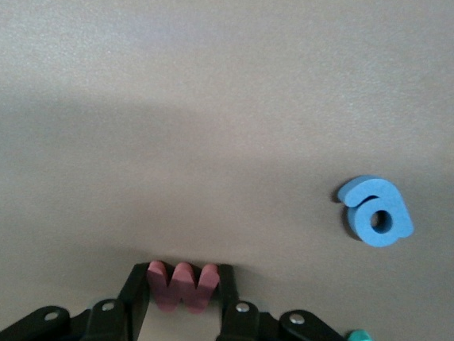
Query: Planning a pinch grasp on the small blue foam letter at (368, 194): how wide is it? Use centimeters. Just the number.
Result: 2.5
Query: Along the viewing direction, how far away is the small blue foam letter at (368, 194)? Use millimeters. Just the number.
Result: 137
